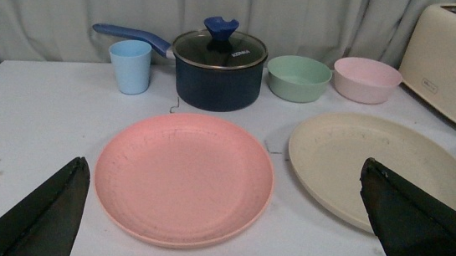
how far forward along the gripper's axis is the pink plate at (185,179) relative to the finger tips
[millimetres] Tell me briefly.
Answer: I'd say 246 mm.
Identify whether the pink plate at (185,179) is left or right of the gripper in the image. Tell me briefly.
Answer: That's left.
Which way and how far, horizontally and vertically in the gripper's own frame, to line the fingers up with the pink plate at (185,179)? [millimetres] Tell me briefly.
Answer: It's 12 mm to the left and 253 mm down.
